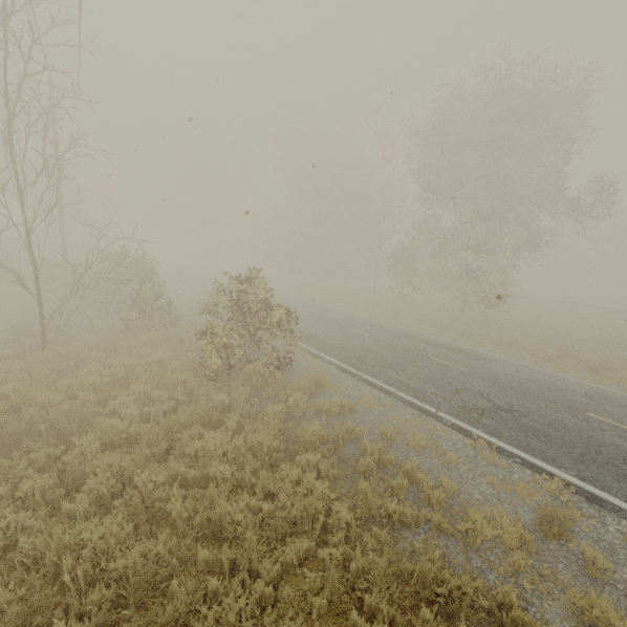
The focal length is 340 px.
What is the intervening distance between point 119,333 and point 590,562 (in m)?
14.7

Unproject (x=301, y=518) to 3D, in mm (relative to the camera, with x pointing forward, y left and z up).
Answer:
(5388, 190, -3276)

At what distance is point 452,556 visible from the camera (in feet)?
15.7

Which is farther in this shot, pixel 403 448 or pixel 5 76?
pixel 5 76

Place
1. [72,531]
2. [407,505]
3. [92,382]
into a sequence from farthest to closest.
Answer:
[92,382]
[407,505]
[72,531]

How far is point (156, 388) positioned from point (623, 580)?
9485 millimetres

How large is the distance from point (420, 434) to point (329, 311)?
554 inches

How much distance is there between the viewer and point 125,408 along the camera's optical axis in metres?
7.47

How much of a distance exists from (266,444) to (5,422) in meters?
5.35

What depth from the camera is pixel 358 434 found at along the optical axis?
300 inches

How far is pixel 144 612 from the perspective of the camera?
3957 mm

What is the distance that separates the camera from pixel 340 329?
54.3 feet

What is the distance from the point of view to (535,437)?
25.4ft

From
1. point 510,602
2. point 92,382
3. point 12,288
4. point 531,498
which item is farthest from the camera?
point 12,288

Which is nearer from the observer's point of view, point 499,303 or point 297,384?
point 297,384

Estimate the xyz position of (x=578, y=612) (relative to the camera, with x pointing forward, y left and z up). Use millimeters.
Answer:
(4100, -3260, -3684)

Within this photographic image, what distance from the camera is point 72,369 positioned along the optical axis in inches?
416

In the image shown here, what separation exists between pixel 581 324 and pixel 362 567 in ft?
90.6

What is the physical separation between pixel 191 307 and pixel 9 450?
44.1 ft

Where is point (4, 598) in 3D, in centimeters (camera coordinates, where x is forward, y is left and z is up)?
(370, 334, -308)

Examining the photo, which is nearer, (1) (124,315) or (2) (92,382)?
(2) (92,382)

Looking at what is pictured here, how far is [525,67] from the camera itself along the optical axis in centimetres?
2101

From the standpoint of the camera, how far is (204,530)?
4925mm
